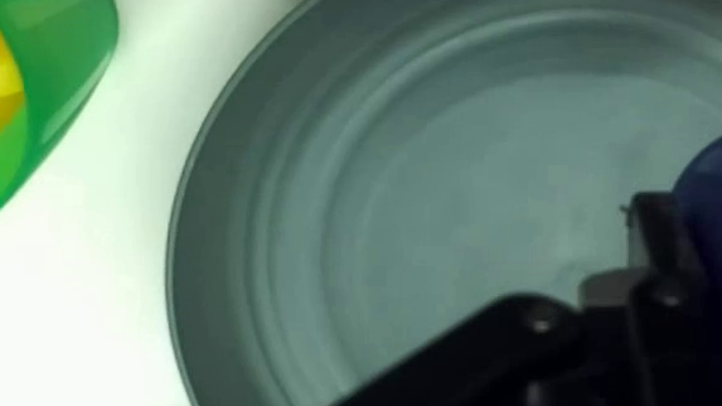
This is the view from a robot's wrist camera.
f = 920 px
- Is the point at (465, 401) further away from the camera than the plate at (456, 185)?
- nope
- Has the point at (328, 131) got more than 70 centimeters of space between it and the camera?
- nope
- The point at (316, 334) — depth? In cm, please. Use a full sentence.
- Looking through the camera, the point at (316, 334) is about 32.5 centimeters away.
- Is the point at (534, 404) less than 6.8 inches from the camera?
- yep
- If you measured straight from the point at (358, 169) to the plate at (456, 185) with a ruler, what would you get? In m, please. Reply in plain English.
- Straight-line distance, the point at (358, 169) to the plate at (456, 185): 0.032 meters.
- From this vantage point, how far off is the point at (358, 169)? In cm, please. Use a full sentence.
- The distance between the lens and the point at (358, 169) is 30.0 centimeters.
